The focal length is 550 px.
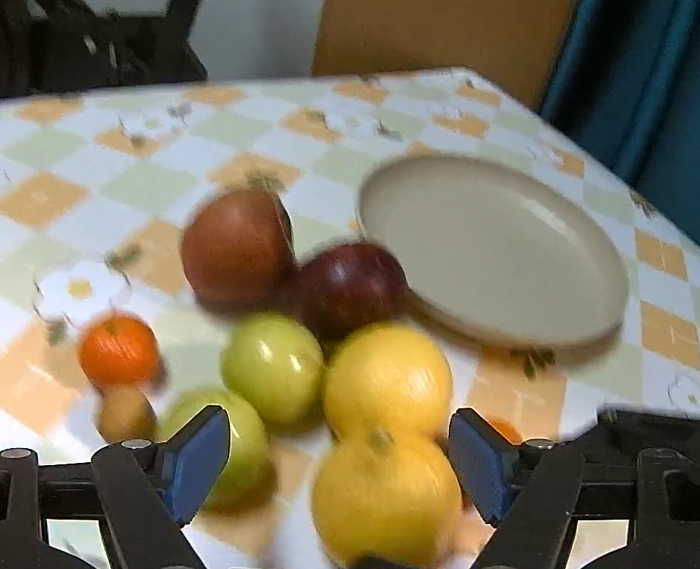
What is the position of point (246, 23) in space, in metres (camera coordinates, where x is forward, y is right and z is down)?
(1.185, -0.241, -0.614)

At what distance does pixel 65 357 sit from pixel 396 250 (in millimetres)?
207

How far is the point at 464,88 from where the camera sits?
0.624 meters

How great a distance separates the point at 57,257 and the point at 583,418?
0.316 metres

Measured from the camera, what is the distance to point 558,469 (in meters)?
0.088

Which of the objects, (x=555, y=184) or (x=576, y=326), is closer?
(x=576, y=326)

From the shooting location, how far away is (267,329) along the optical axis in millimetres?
229

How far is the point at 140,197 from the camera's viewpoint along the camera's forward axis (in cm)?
35.0

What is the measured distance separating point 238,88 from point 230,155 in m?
0.133

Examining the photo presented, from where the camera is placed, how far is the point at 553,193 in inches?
15.99

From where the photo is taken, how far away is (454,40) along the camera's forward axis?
65.3 cm

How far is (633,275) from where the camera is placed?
39.8 centimetres

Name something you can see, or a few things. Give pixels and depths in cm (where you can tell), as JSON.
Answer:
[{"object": "small brown fruit", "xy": [126, 415], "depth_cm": 20.9}, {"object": "green apple", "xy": [238, 452]}, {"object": "yellow citrus", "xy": [385, 500], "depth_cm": 16.8}, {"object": "tangerine", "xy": [119, 350], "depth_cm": 22.5}]

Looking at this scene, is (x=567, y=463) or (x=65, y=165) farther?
(x=65, y=165)

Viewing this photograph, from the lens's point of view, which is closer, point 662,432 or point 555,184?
point 662,432

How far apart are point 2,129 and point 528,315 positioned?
0.434 m

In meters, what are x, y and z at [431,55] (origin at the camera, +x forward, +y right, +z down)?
(0.670, 0.107, -0.297)

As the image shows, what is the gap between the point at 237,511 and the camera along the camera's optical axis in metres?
0.211
